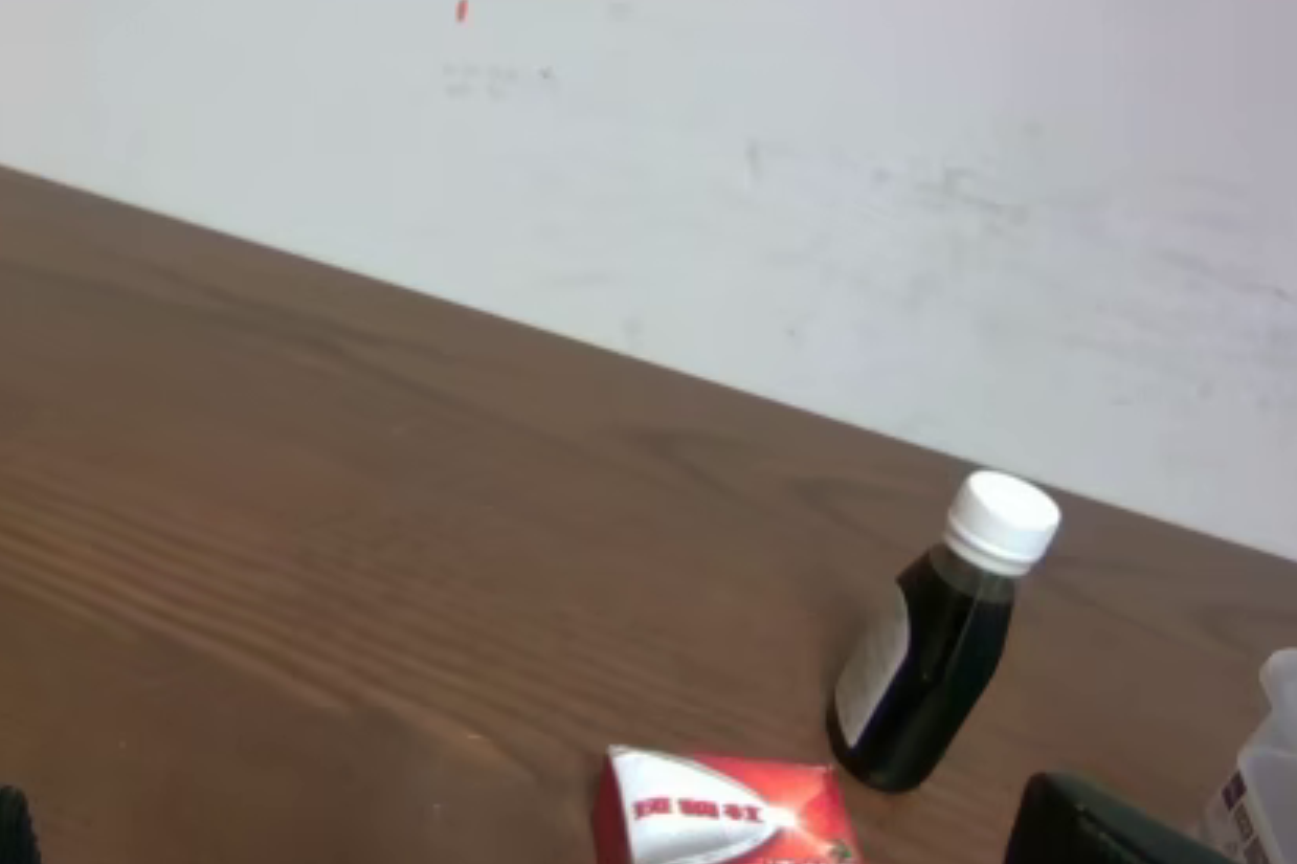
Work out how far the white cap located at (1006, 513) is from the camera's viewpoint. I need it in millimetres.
309 millimetres
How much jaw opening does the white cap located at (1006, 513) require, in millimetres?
30 millimetres
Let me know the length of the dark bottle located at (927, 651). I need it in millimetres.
116 millimetres
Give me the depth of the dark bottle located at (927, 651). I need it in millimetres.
330 millimetres
